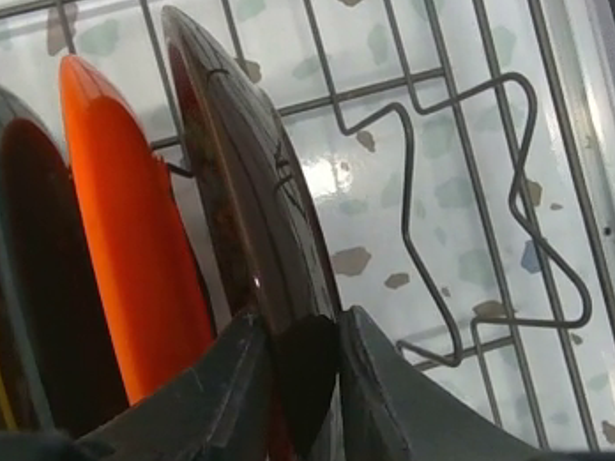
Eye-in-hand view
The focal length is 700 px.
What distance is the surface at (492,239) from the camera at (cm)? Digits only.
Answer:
29.1
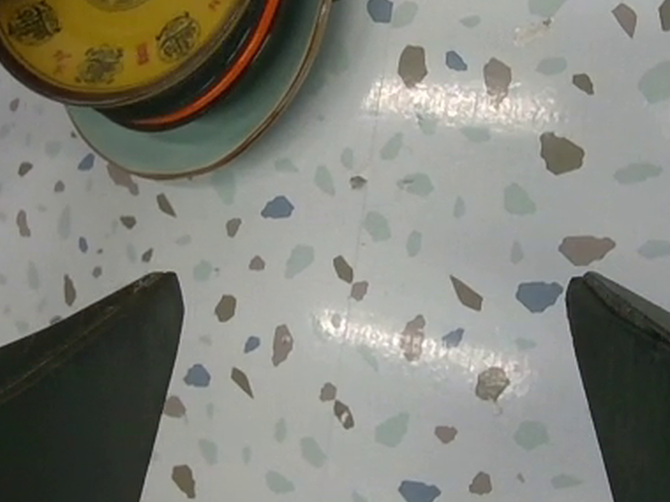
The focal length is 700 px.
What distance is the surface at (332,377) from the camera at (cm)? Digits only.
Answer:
32.8
